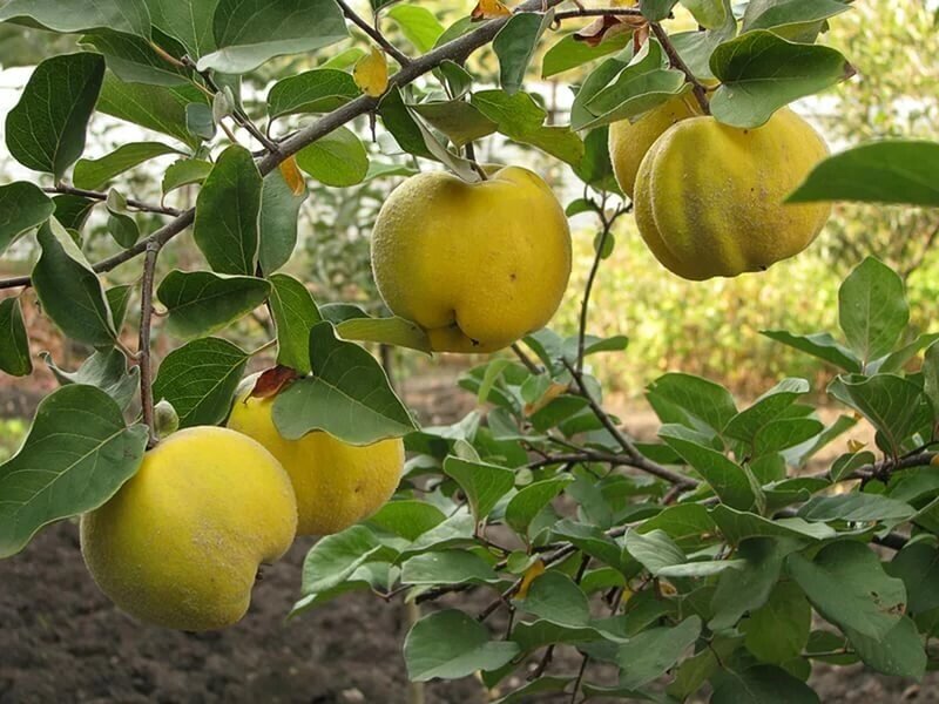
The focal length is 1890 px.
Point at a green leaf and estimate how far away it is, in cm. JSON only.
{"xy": [769, 75], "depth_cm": 83.9}
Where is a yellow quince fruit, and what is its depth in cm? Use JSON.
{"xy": [191, 530], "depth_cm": 77.5}
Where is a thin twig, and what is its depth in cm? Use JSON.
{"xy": [147, 340], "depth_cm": 78.2}
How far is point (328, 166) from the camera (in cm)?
99.1
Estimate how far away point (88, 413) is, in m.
0.795
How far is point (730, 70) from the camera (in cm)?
84.9
